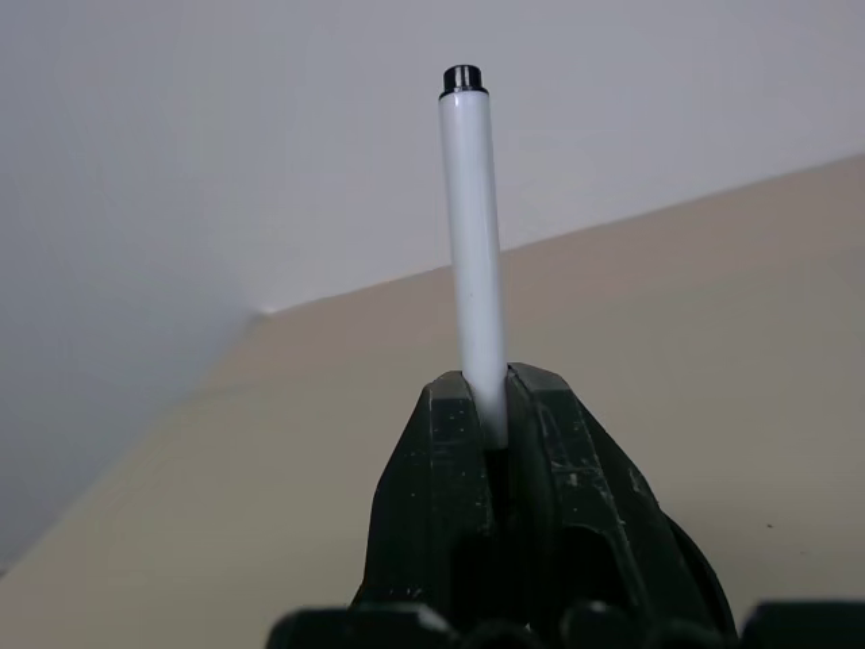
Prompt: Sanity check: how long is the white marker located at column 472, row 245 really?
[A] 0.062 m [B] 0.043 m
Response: A

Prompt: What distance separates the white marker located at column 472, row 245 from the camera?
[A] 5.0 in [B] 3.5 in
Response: B

